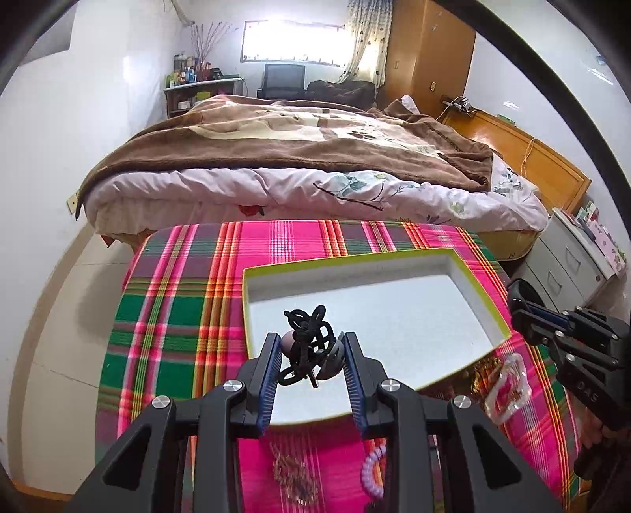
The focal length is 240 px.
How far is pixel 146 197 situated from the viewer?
497 mm

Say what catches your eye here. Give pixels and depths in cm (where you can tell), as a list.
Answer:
- clear bracelet [507,389]
- bed [276,158]: 61.1 cm
- shallow white tray [454,263]: 30.0 cm
- plaid-covered tabletop [178,308]: 22.9 cm
- lilac coil band [371,472]

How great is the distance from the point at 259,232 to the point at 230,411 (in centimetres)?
28.7

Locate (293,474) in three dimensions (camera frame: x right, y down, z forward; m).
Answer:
(-0.015, 0.153, 0.140)

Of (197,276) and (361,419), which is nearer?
(361,419)

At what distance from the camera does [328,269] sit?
0.266 m

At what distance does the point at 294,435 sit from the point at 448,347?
18.5cm

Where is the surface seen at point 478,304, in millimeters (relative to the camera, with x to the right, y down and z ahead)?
(216, 37, 262)

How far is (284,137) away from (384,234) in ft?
2.149

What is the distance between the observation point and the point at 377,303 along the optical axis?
263 mm

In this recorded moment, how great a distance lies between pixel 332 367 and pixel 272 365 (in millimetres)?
28

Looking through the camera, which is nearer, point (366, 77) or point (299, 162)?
point (299, 162)

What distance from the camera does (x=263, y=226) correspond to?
13.24 inches

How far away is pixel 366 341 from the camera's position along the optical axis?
0.230 meters

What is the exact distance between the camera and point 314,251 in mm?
313

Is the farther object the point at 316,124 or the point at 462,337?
the point at 316,124

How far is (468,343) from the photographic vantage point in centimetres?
23.7

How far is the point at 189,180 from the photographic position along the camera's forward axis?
1.683 ft
